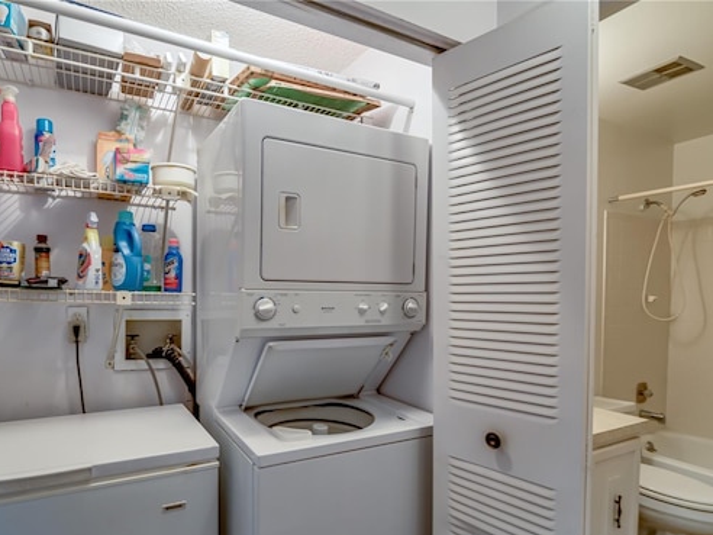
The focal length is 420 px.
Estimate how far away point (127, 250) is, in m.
1.93
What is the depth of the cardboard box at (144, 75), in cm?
190.4
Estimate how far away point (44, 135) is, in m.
1.84
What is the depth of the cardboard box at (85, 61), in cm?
174.8
